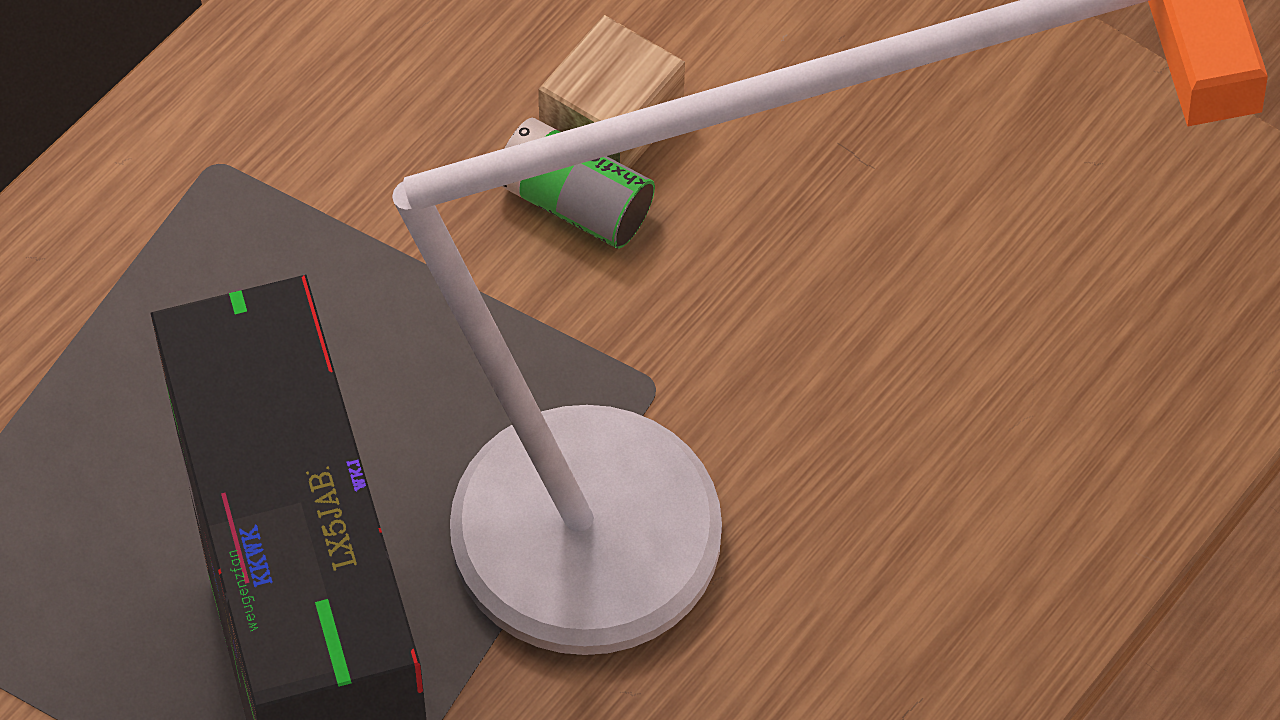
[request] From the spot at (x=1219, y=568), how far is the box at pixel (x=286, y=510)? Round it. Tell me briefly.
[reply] 1.3 m
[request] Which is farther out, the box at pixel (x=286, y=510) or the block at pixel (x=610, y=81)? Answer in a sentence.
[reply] The block is further.
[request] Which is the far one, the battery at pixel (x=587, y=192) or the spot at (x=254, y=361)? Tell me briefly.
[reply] The battery at pixel (x=587, y=192), by depth.
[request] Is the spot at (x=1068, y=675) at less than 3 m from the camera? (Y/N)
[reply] Y.
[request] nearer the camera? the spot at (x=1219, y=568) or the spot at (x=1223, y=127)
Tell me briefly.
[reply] The spot at (x=1223, y=127), by the look of it.
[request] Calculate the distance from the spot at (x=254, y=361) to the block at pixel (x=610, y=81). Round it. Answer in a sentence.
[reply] I get 0.3 m.
